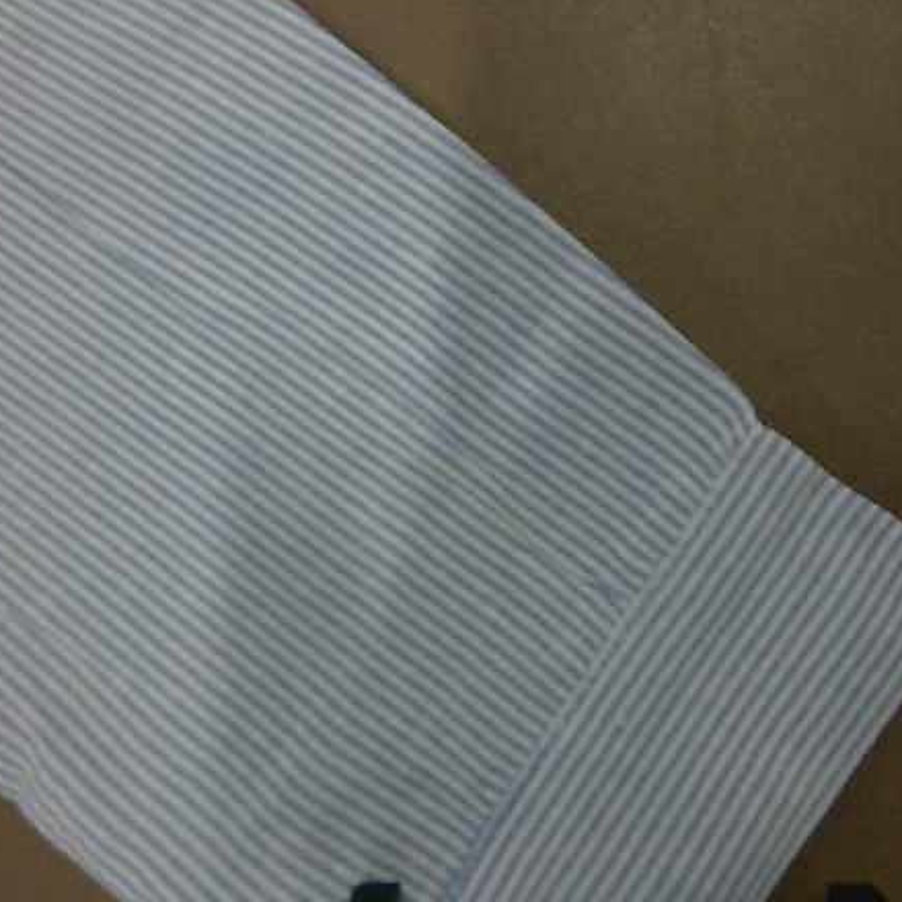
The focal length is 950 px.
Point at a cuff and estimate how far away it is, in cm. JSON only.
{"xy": [757, 695], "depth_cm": 15.1}
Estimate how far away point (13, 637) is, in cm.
16.4
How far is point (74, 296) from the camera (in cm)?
16.7
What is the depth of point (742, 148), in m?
0.156
